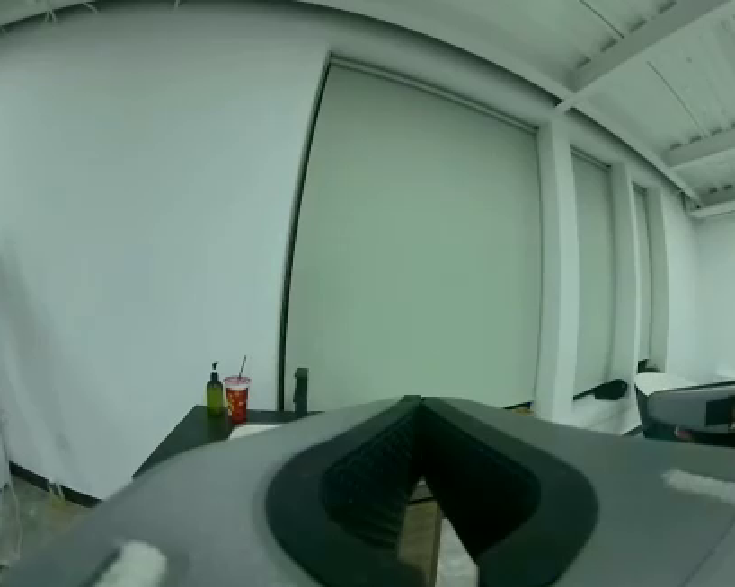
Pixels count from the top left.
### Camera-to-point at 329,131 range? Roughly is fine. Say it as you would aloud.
four feet

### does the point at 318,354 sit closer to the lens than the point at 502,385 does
yes

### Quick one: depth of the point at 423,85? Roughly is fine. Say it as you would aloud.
four feet

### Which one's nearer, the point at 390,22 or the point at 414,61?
the point at 390,22

